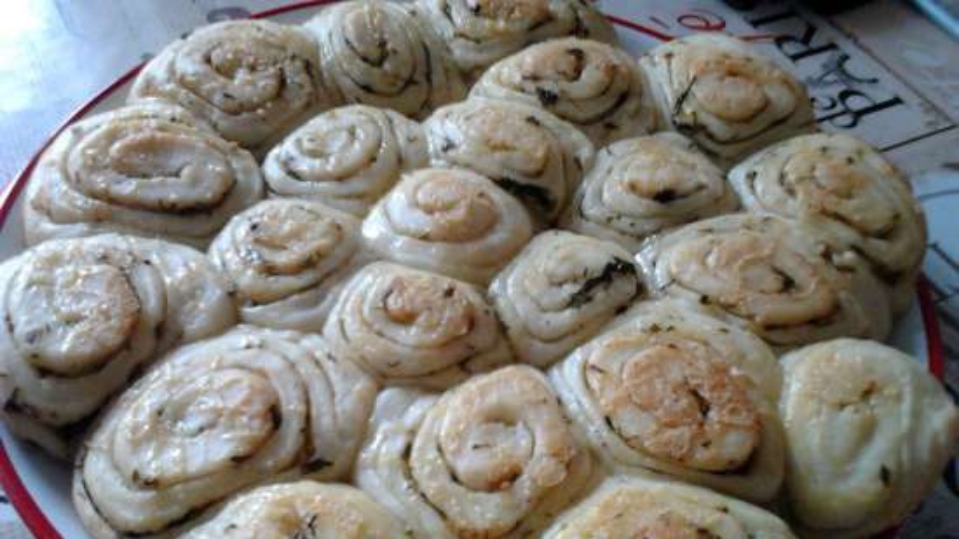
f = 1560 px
Q1. Say the depth of the spiral pastry roll located at [768, 279]. In mm, please.
A1. 470 millimeters

Q2. From where the camera stands, is the spot at [551, 292] or the spot at [506, 20] closer?
A2. the spot at [551, 292]

Q3. please estimate depth for the garlic roll located at [140, 178]
In mm, please.
A3. 481 millimeters

Q4. Tell me the distance between the camera and the spot at [511, 318]. In mm, please.
A4. 462 millimeters

